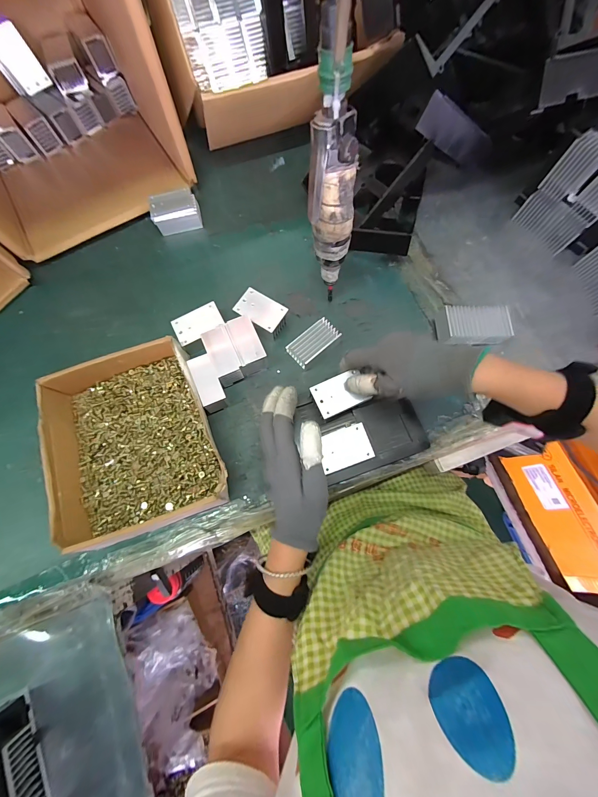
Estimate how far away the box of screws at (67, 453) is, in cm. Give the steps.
Opposite edges: (43, 474), (207, 417)
Actual span ≈ 21.7 cm
Span in the image = sqrt((207 - 43)^2 + (474 - 417)^2) = 174 px
Focal length ≈ 300 px
Distance from the camera = focal length * actual span / span in the image = 300 * 21.7 / 174 = 37.4 cm
